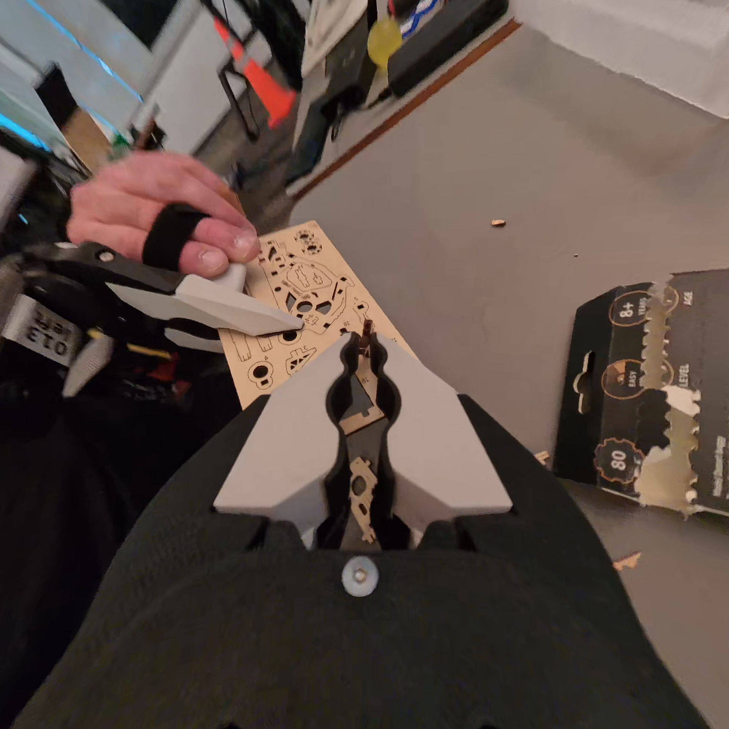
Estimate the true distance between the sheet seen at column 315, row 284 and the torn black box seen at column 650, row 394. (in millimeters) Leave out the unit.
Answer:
172
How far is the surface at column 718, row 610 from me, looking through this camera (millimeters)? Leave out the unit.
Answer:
110
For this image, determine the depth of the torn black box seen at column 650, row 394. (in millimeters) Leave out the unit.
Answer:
119
